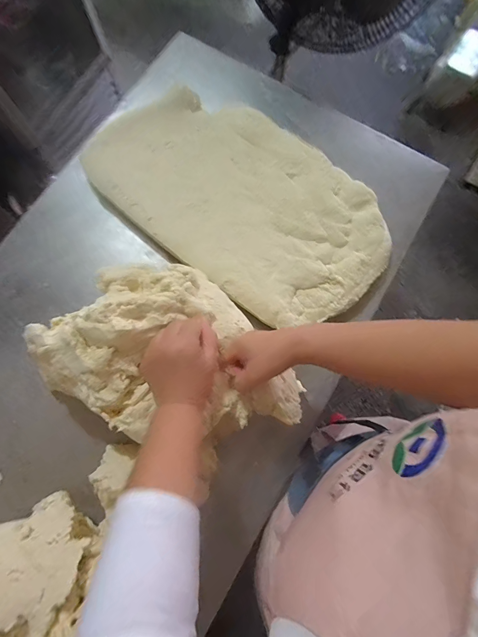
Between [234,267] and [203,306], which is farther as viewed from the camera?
[234,267]

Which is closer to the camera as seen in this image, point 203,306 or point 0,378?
point 203,306

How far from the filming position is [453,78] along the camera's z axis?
1.511m

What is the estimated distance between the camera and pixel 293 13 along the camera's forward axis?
729 millimetres

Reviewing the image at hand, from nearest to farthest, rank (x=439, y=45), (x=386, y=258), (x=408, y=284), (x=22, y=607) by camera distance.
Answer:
(x=22, y=607) < (x=386, y=258) < (x=408, y=284) < (x=439, y=45)

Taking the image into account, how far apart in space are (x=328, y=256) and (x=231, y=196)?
0.202 metres

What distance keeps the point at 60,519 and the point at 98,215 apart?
1.634ft

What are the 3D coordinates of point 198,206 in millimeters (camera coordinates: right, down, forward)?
(-73, -201, 587)

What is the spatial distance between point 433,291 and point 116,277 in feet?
5.582

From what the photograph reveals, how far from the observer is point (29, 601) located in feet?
1.190

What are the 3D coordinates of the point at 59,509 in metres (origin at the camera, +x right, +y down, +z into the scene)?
(-0.230, 0.245, 0.419)

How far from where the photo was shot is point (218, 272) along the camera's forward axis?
56.7 centimetres

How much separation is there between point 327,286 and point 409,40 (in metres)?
2.134

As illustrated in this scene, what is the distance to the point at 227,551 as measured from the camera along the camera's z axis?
467 millimetres

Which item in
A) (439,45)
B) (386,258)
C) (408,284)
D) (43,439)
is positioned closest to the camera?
(43,439)

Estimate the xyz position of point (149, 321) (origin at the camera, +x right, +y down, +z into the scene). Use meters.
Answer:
(-0.121, 0.003, 0.440)

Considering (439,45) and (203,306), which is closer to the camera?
(203,306)

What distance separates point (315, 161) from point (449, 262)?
143.4 cm

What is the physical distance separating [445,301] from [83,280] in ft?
5.682

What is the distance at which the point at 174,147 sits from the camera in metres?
0.598

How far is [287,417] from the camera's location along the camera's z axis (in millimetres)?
483

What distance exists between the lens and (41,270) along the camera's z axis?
0.593 m

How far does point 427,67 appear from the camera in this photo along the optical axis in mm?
1880
